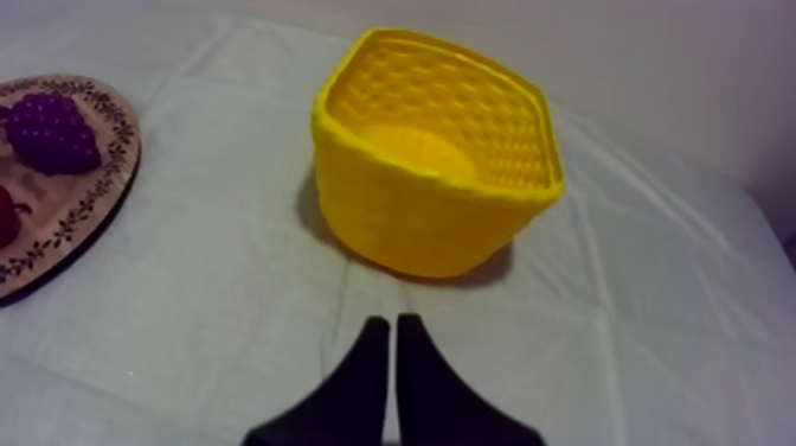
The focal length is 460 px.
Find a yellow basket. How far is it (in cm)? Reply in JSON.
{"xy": [441, 176], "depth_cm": 26.0}
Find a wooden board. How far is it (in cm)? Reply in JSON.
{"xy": [72, 201], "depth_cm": 28.6}
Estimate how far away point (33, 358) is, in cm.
20.6
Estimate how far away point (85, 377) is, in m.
0.214
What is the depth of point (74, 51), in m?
0.422
